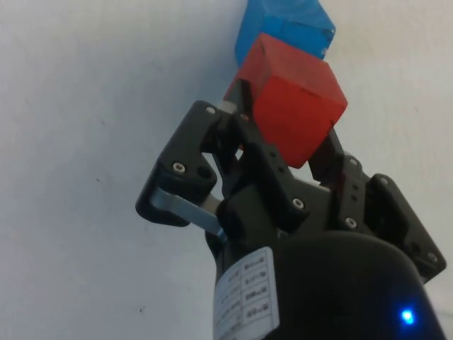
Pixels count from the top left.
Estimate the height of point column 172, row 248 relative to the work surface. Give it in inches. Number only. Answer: 0.0
